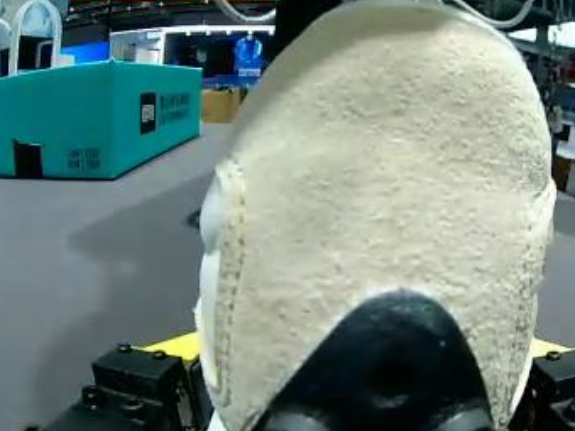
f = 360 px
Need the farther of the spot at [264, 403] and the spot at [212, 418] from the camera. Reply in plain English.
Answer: The spot at [212, 418].
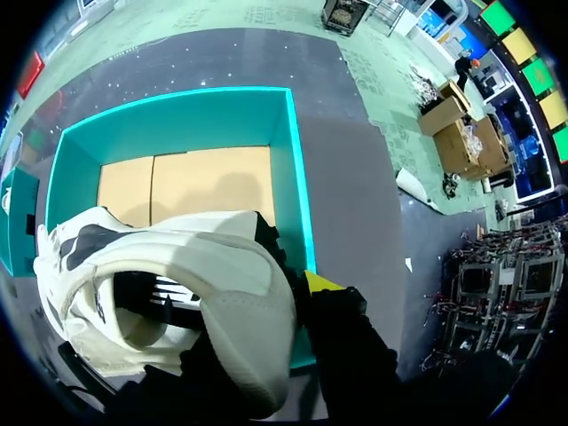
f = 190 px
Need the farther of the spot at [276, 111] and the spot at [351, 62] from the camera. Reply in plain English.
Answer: The spot at [351, 62].
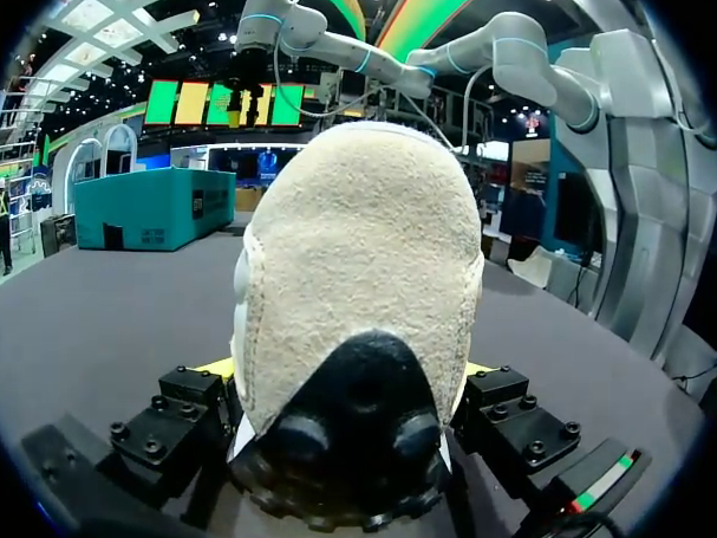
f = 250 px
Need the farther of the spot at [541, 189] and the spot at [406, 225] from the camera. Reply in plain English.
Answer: The spot at [541, 189].
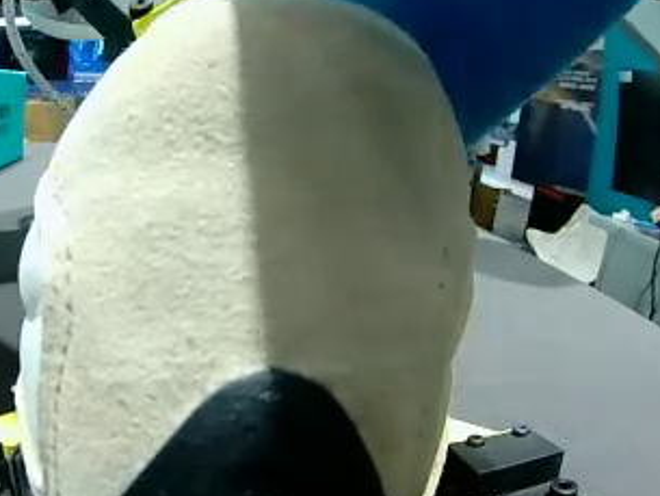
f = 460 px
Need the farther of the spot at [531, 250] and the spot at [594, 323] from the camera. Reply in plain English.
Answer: The spot at [531, 250].
